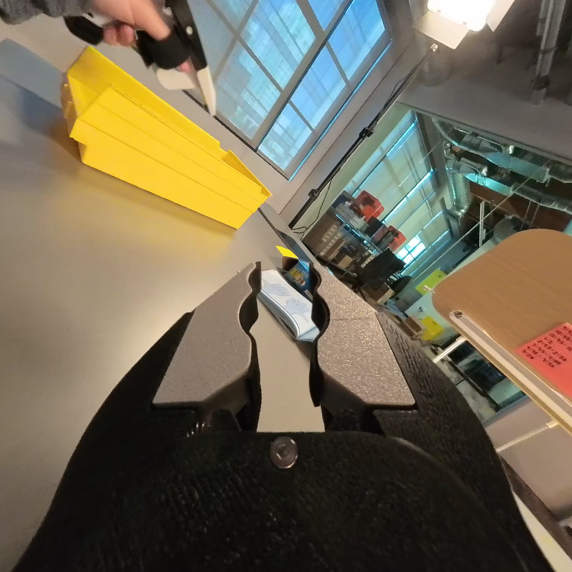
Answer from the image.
Which one is deeper in the image, the spot at pixel [299, 413] or the spot at pixel [243, 35]?
=> the spot at pixel [243, 35]
Let me know the depth of the spot at pixel [495, 313].
=> approx. 39.4 cm
distance from camera to the spot at pixel [131, 387]?
=> approx. 6.7 cm
In terms of distance from the camera, does the spot at pixel [480, 161] exceed the spot at pixel [436, 298]? (yes/no)
=> yes
Along the viewing direction, how far away is the spot at pixel [135, 63]?
=> approx. 206.4 cm
